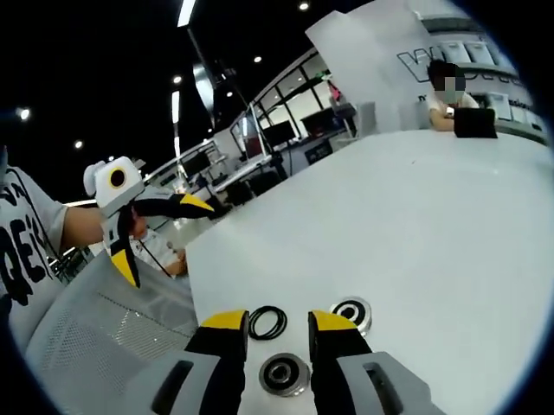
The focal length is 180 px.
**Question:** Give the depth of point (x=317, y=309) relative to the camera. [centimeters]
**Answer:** Approximately 17.7 centimeters.

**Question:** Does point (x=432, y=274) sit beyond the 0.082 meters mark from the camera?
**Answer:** Yes

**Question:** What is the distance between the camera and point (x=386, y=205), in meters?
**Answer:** Its depth is about 0.284 meters.

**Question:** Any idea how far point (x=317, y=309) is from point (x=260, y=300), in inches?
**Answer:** Just about 3.2 inches.

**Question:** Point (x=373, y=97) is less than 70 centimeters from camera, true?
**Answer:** No

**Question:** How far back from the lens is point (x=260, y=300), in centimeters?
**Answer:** Looks like 22.3 centimeters.

